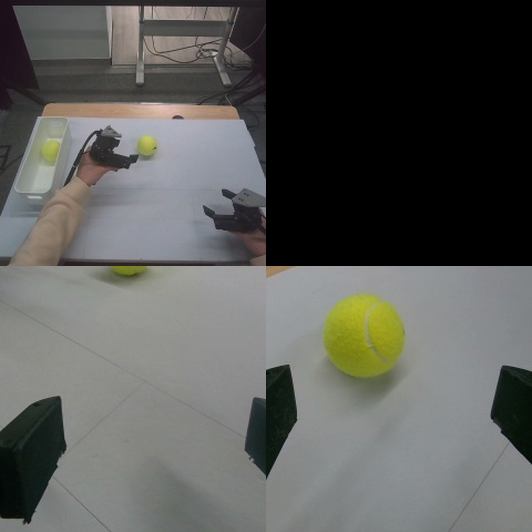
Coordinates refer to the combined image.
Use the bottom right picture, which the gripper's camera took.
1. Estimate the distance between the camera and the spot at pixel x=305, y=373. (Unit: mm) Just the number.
206
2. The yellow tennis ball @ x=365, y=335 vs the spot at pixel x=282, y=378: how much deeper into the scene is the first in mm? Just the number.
82
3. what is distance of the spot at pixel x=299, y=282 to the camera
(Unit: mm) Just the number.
265
